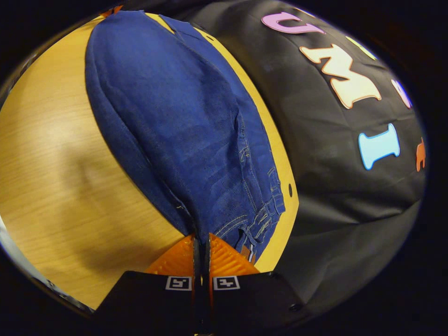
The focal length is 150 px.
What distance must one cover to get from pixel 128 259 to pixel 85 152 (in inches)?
3.77

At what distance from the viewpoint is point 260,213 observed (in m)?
0.23

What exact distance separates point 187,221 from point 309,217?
0.78 metres

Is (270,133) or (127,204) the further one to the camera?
(270,133)

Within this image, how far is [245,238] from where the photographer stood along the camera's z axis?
18.2cm

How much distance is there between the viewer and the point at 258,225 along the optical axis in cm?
21.8

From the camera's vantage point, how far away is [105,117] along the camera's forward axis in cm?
8.3

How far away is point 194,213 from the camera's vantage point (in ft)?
0.41

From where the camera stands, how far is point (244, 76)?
0.52 metres

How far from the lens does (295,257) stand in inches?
22.15

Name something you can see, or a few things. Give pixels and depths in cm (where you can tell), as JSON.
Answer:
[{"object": "waist", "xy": [249, 224], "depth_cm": 19.8}, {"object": "jeans", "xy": [179, 116]}, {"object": "black cloth wall", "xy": [339, 163]}]

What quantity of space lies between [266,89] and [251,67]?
0.15 meters

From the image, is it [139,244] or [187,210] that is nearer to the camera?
[139,244]

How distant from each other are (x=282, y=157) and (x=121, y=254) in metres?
0.56

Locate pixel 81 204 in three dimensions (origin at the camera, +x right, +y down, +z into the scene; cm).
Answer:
(-9.2, 2.7, 6.1)

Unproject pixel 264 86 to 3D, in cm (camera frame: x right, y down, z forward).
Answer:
(19.8, -41.6, 56.3)

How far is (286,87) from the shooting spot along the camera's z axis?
51.4 centimetres

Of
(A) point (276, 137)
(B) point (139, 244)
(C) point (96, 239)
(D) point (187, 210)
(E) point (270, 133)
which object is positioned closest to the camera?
(C) point (96, 239)
